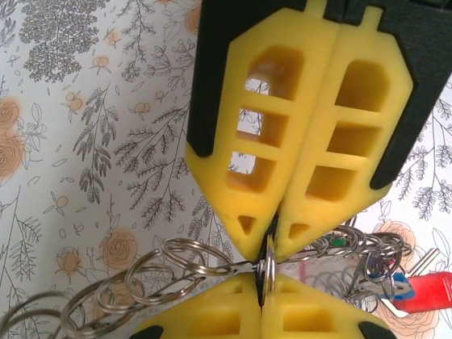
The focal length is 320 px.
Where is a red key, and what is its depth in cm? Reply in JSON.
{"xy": [439, 290], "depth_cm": 19.6}
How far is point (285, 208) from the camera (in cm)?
7.9
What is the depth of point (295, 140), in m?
0.07
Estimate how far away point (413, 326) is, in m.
0.20
